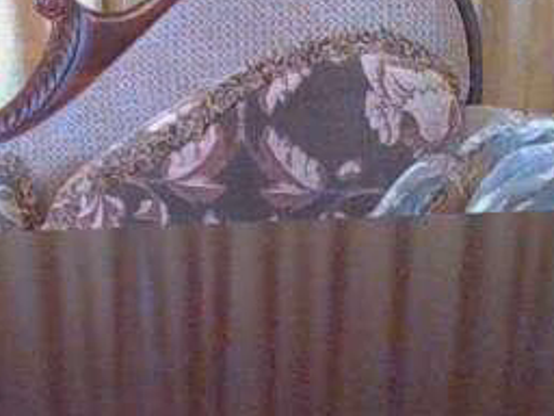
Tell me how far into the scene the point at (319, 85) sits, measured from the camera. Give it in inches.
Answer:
Looks like 55.5 in.
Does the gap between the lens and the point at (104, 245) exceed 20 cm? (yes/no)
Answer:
Yes.
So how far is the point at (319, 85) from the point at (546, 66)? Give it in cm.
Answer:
That's roughly 114.7 cm.
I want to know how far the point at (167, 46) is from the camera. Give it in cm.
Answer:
That's 159.8 cm.
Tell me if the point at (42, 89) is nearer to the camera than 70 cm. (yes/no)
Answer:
No.
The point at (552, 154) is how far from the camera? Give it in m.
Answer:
About 1.031 m.
